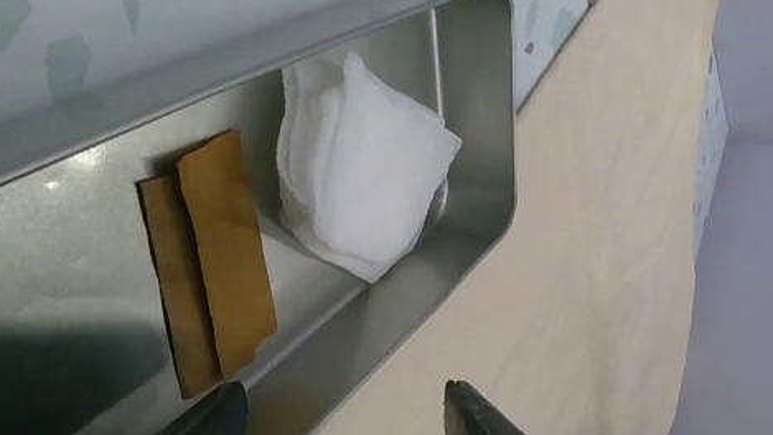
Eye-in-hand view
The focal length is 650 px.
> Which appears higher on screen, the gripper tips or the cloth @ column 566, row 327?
the cloth @ column 566, row 327
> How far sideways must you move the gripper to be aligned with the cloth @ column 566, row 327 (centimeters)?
right by 12.4 cm
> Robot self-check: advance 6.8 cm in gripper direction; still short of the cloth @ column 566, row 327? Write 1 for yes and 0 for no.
1
